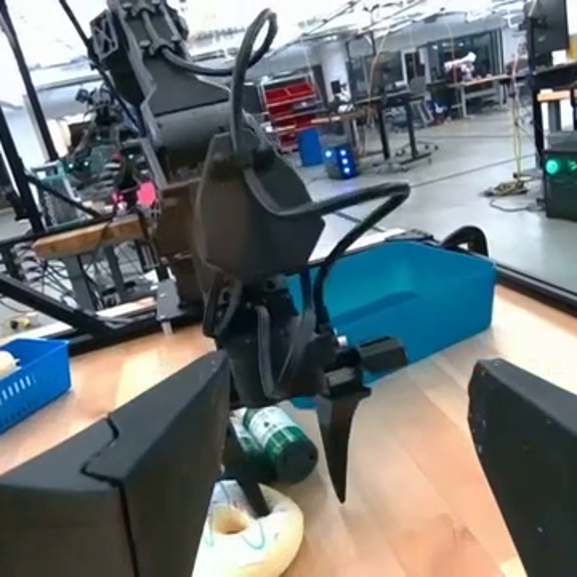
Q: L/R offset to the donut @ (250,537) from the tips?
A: The lateral move that lines the hand up with the donut @ (250,537) is 1.6 inches to the left.
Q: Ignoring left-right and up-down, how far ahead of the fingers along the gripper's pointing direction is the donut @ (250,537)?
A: The along-axis distance from the fingertips to the donut @ (250,537) works out to 5.3 inches.
